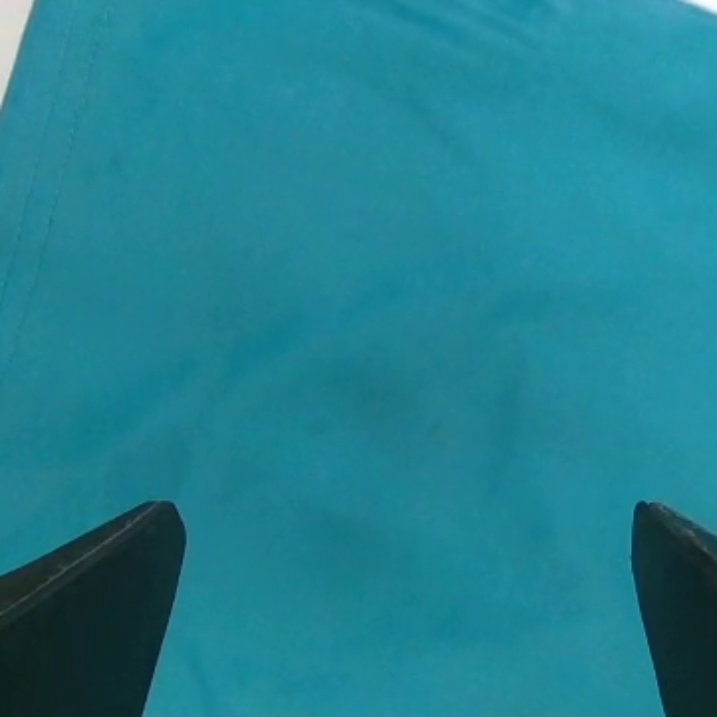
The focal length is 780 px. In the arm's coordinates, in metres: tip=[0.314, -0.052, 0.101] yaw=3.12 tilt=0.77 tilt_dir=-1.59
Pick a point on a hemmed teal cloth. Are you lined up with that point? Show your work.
Hemmed teal cloth: pixel (404, 245)
Spot straight below the gripper: (416, 449)
Gap right in the picture ≈ -0.003 m
Gap up in the picture ≈ 0.061 m
Picture right, in the arm's axes = (cos(yaw), sin(yaw)) = (cos(3.12), sin(3.12)) = (-1.000, 0.022)
Picture up, in the arm's axes = (-sin(yaw), cos(yaw)) = (-0.022, -1.000)
Move = gap right × picture right + gap up × picture up = -0.003 × (-1.000, 0.022) + 0.061 × (-0.022, -1.000) = (0.002, -0.061) m
Goal = tip + move = (0.314, -0.052) + (0.002, -0.061) = (0.316, -0.113) m
Distance to move = √(0.002² + (-0.061)²) = 0.061 m
Lined up (within 0.02 m)? 0.061 ≥ 0.02, so no
